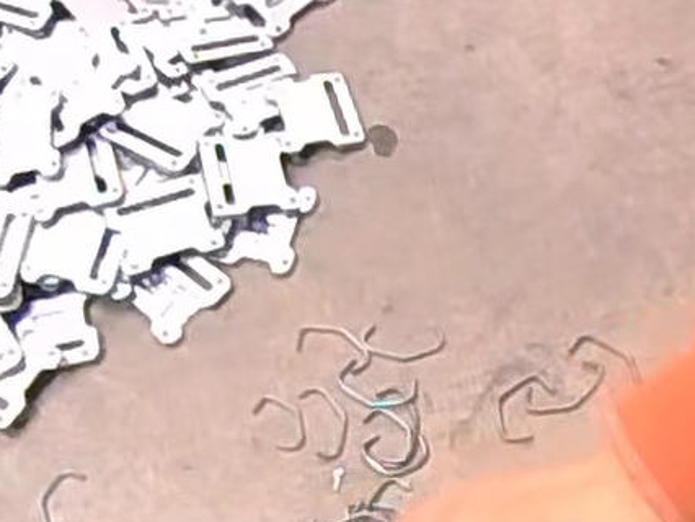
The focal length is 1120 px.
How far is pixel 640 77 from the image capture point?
60.5 cm

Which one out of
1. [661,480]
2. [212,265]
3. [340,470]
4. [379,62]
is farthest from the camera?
[379,62]

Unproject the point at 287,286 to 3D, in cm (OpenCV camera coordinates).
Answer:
(-2.9, 1.2, 55.2)

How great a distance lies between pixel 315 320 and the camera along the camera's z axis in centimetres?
54.1

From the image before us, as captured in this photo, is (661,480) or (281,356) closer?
(661,480)

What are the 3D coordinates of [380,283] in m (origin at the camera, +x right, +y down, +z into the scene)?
(0.017, 0.011, 0.550)

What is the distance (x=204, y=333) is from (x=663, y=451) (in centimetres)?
25.4

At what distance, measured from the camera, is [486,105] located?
0.601m

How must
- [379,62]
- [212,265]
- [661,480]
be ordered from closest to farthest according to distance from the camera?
[661,480], [212,265], [379,62]

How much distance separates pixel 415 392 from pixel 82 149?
0.691 feet

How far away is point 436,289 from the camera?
0.546 m

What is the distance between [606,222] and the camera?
0.557 meters

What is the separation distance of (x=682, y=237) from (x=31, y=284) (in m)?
0.317

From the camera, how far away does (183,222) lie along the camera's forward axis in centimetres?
55.8

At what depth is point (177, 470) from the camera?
506 millimetres

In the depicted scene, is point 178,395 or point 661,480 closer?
point 661,480

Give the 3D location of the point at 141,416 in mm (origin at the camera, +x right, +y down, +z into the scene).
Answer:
(-95, 72, 522)

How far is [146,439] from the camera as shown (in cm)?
51.6

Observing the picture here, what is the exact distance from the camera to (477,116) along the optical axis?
0.599 metres

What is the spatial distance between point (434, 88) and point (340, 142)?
6.4 centimetres

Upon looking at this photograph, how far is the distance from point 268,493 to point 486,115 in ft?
0.773

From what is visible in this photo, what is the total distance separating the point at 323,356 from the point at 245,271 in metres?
0.061

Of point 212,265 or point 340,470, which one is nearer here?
point 340,470
